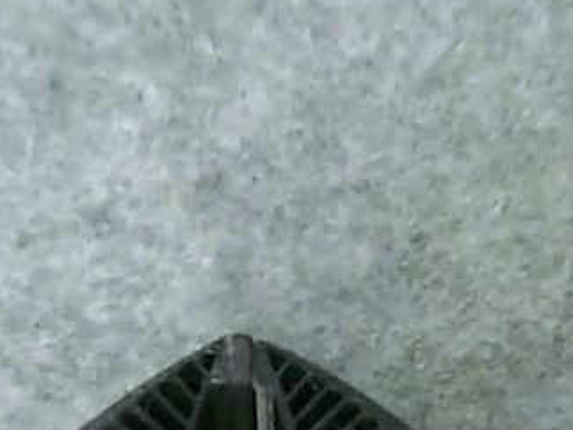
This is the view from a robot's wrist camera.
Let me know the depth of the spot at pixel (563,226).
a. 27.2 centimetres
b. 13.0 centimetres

b

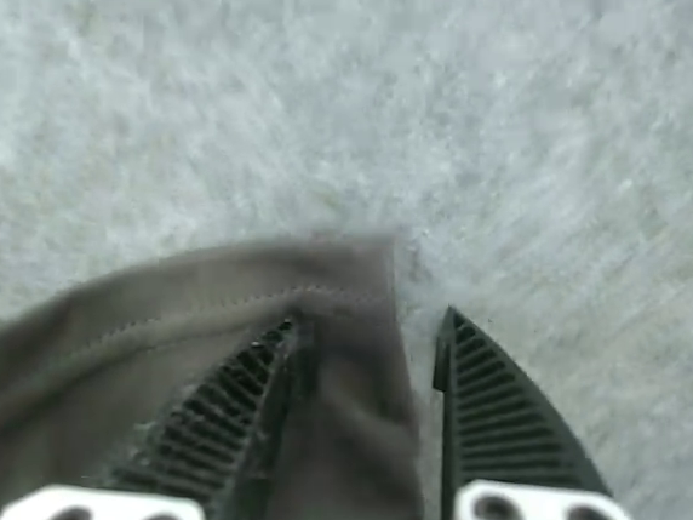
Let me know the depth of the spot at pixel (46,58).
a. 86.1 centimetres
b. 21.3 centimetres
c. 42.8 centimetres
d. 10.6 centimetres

d

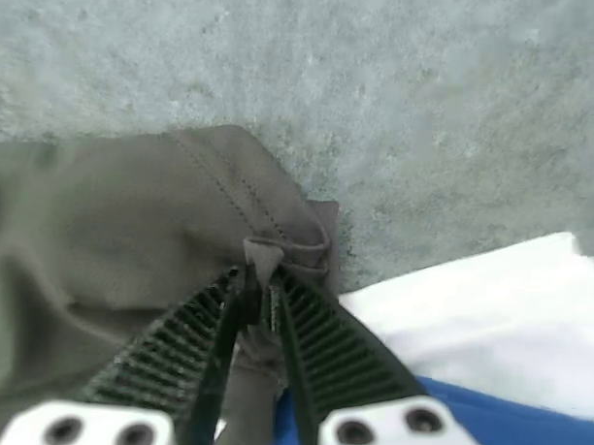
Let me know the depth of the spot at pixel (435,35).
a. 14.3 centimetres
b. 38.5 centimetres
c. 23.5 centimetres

a

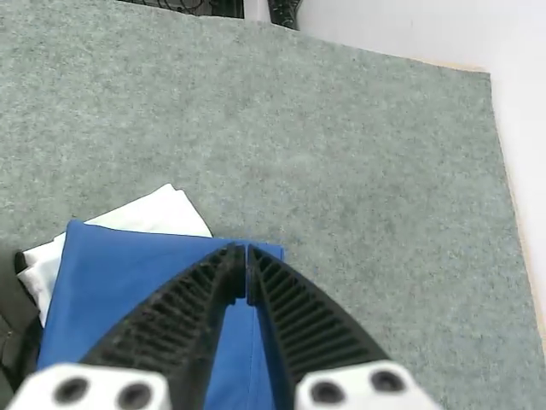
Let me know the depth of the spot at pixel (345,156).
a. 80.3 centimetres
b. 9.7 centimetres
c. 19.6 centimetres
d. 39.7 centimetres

d

